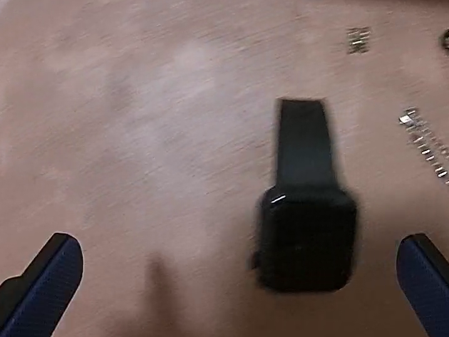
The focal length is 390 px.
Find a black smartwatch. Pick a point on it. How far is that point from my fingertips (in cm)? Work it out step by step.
Where the fingertips would meet: pixel (236, 224), depth ≈ 13.1 cm
Black smartwatch: pixel (305, 214), depth ≈ 11.7 cm
Ahead = object depth - fingertip depth = 11.7 - 13.1 = -1.4 cm
Right of the fingertips ≈ 2.2 cm
Down from the fingertips ≈ -0.7 cm
Straight-line distance = √(ahead² + right² + down²) = √((-1.4)² + 2.2² + (-0.7)²) = 2.7 cm
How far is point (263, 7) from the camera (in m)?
0.183
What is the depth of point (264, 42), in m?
0.180
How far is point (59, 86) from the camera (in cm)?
18.4
